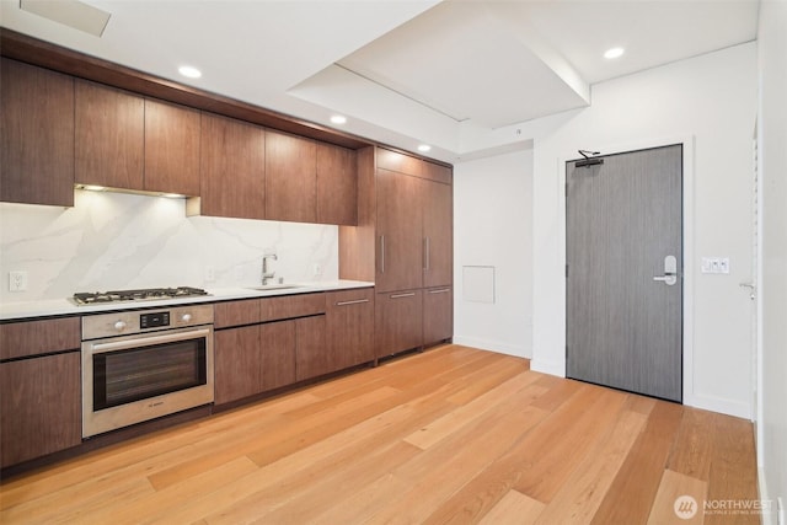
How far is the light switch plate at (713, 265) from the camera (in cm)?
296.3
